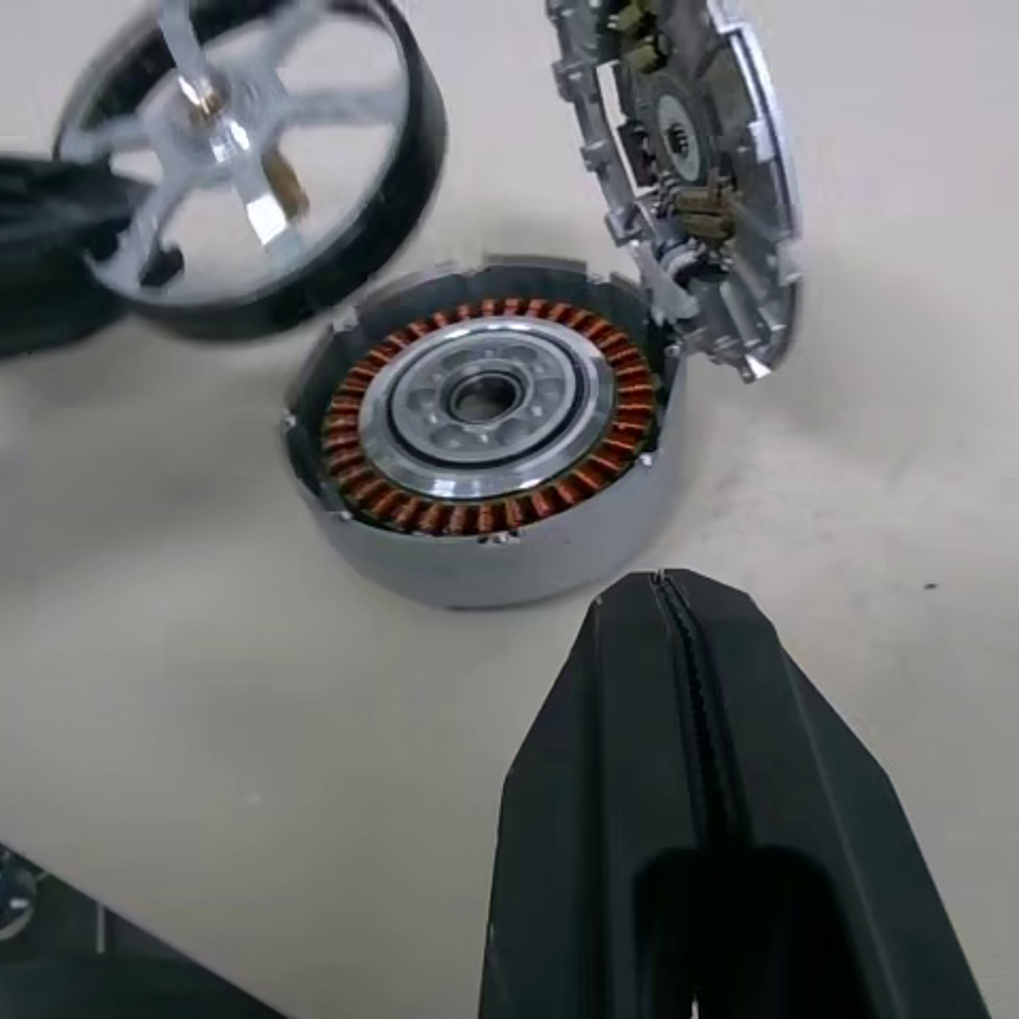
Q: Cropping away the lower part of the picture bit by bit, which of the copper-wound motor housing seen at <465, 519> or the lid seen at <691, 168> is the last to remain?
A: the lid
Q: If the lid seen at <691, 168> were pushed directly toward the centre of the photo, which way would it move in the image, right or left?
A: left
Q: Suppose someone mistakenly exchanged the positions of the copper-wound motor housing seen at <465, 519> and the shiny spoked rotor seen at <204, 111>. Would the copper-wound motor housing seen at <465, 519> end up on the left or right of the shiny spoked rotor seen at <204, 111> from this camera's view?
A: left
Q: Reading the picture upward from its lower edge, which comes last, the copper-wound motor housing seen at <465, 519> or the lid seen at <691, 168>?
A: the lid
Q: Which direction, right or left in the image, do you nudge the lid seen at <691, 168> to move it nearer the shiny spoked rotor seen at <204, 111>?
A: left
